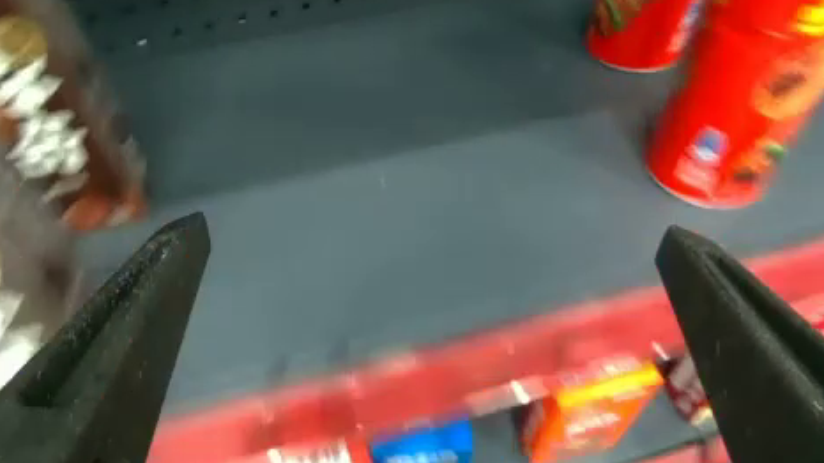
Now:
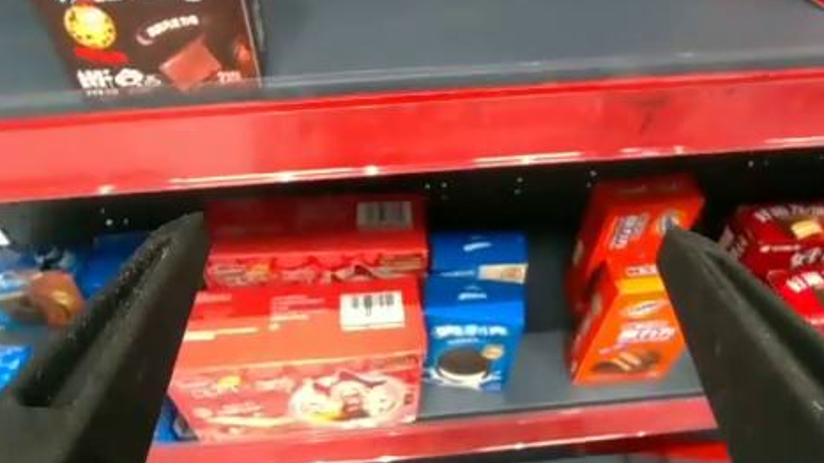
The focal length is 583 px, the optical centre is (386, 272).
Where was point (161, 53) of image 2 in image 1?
hidden
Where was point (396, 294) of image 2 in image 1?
[341, 444]
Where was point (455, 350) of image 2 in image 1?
out of view
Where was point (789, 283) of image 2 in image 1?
hidden
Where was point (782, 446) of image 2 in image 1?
on the gripper
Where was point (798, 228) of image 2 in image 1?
hidden
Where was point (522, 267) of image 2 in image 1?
hidden
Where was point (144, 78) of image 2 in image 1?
hidden
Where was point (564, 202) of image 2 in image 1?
hidden
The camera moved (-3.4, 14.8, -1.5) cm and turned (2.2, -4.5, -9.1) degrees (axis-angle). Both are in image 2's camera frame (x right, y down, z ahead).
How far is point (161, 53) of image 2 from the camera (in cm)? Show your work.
Match in image 1: hidden, so can't triangulate
Estimated depth ≈ 26.7 cm
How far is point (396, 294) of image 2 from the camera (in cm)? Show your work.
Match in image 1: (341, 444)
Lens distortion: small
Without the rotation = (341, 444) rotated by (-2.2, 4.5, 9.1) degrees = (358, 462)
Disparity in y = 462 − 294 = 168 px
Pixels from centre = 462 − 272 = 190 px
Depth = (focal length × move down − pixels from centre × move ahead) ÷ disparity = (583 × 14.8 − 190 × (-1.5)) ÷ 168 = (8628.4 − (-285)) ÷ 168 = 8913.4 ÷ 168 = 53.1 cm
